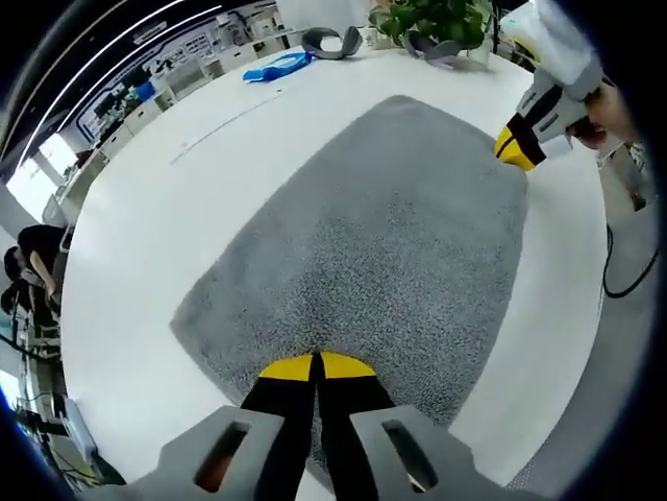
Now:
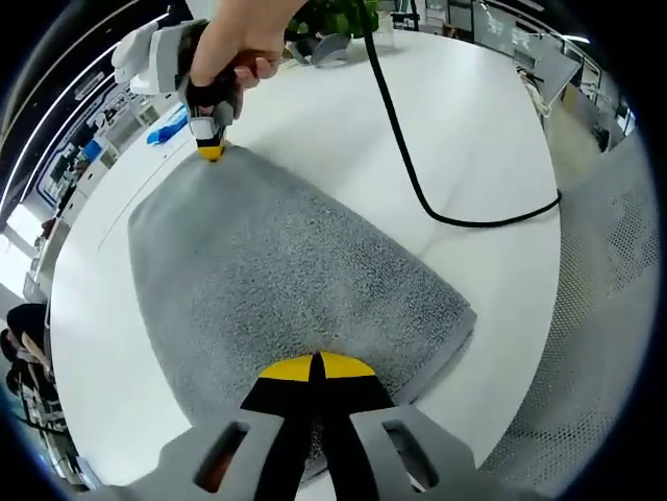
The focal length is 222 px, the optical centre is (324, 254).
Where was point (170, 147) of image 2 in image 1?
[281, 85]
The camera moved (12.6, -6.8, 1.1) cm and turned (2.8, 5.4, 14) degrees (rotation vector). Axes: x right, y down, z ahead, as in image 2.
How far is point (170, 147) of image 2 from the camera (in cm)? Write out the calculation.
Same point in image 1: (281, 85)
Lens distortion: too large to triangulate
Estimated depth ≈ 34.3 cm
